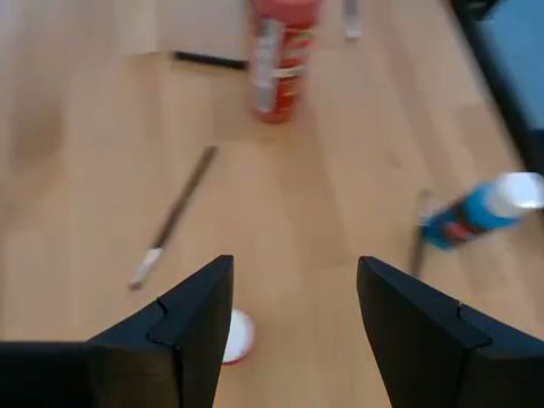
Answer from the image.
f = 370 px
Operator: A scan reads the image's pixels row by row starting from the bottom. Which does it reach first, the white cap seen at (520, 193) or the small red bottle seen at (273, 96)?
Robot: the white cap
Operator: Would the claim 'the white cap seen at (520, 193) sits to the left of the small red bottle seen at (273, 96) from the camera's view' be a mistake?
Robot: yes
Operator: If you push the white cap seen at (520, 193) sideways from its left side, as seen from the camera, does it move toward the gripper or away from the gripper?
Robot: away from the gripper
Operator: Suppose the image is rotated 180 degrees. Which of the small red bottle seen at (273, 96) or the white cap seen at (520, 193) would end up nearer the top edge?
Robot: the white cap
